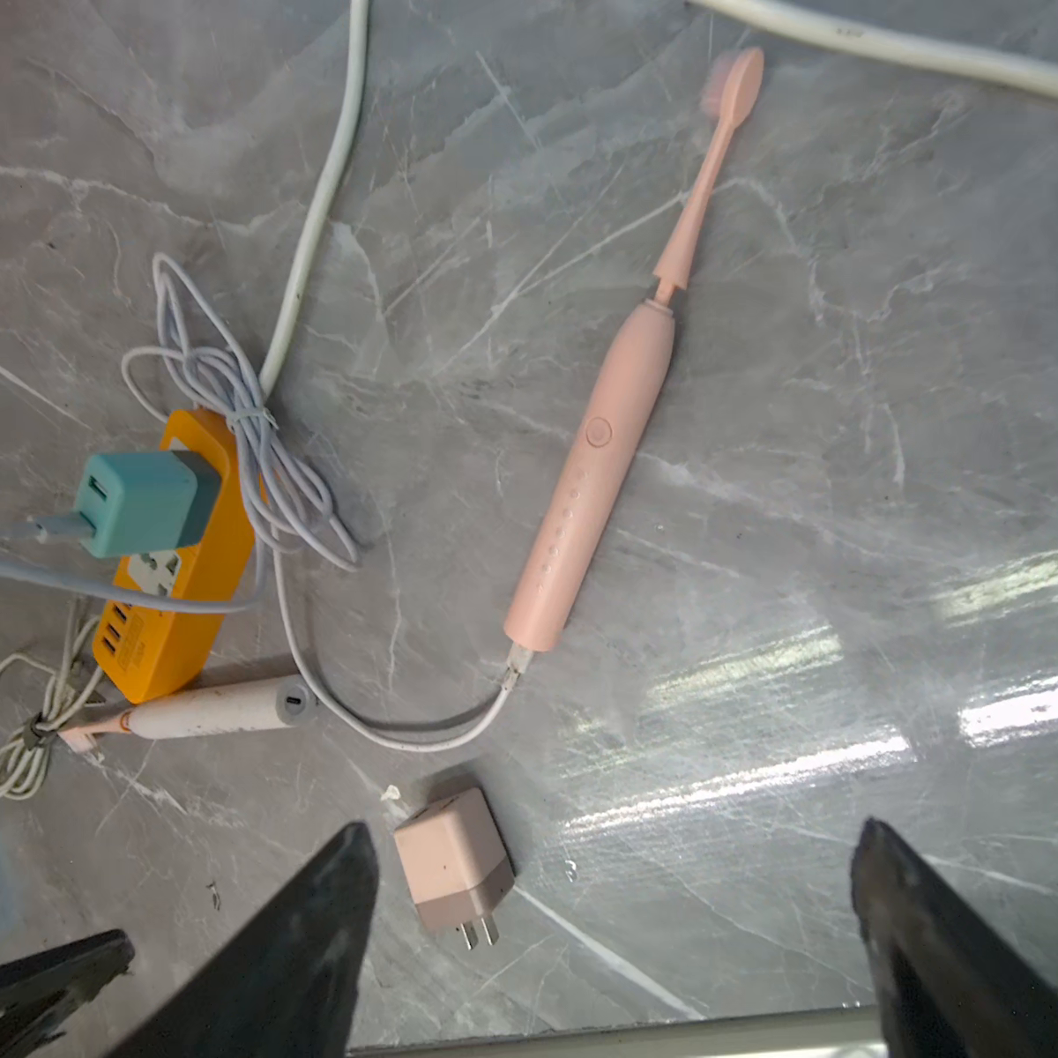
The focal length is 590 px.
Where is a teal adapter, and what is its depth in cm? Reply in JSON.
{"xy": [148, 494], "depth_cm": 26.5}
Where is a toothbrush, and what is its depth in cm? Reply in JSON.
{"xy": [642, 350], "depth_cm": 22.1}
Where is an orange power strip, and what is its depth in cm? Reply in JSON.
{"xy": [148, 644], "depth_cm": 32.6}
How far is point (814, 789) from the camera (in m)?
0.23
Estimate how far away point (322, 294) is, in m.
0.30
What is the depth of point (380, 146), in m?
0.28
